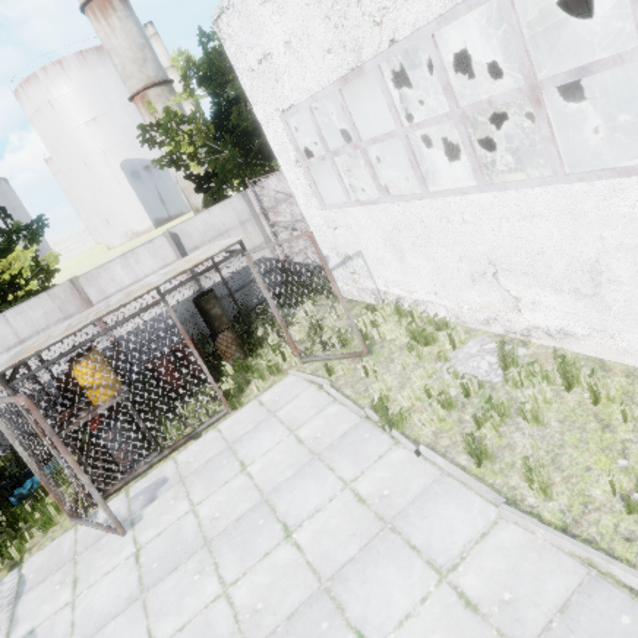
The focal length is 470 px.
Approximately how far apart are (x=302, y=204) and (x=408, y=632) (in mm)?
9673

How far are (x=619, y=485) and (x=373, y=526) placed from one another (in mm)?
2787

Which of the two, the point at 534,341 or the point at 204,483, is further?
the point at 204,483

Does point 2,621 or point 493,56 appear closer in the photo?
point 2,621

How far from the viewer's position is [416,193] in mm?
8201

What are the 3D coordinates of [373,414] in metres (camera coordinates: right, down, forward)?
(0.89, 1.50, 7.86)

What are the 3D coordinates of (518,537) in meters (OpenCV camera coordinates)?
(2.08, 2.24, 5.21)

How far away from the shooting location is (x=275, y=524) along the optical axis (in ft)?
22.8

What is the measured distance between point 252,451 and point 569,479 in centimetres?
521

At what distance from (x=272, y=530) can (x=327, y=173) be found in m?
8.96

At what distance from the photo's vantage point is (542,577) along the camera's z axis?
15.7ft

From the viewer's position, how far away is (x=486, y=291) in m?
8.10

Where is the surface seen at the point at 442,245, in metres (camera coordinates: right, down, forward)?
(2.23, -1.37, 8.35)

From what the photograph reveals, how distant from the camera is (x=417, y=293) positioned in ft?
32.9

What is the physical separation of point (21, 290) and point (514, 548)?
14.3 m

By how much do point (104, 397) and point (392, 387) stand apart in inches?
216

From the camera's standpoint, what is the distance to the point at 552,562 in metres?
4.85

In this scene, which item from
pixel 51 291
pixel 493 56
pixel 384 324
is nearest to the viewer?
pixel 384 324

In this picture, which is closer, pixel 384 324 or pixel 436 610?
pixel 436 610

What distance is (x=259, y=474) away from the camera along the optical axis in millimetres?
8107

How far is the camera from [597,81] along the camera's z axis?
951cm

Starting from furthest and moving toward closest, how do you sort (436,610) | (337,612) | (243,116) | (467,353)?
(243,116), (467,353), (337,612), (436,610)

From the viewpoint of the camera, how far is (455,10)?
5.44 metres
